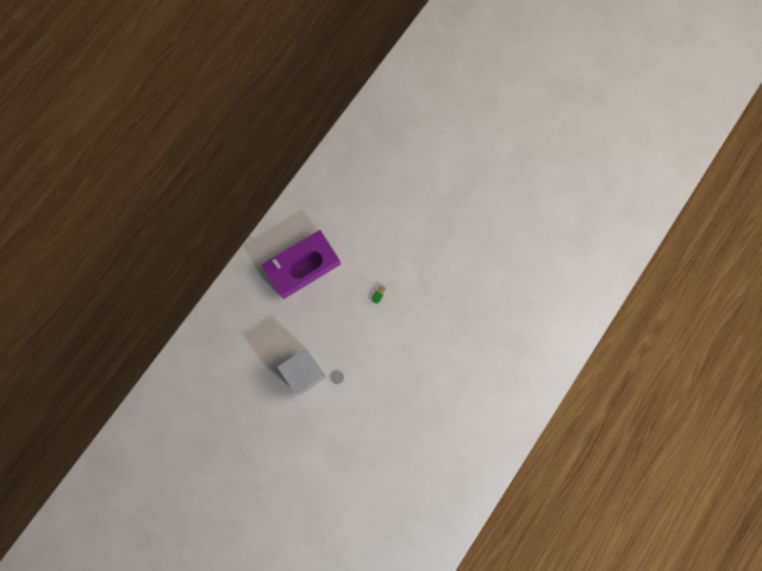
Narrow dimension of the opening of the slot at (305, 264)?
Approximately 30mm.
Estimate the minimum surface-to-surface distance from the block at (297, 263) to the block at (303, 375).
Approximately 93mm.
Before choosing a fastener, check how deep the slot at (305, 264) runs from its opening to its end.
Approximately 27mm.
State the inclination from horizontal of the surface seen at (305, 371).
Approximately 0 degrees.
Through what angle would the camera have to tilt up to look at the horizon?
Approximately 78 degrees.
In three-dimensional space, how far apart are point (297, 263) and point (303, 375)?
Approximately 187mm.
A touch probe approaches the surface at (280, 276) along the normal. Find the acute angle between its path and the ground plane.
Approximately 90 degrees.
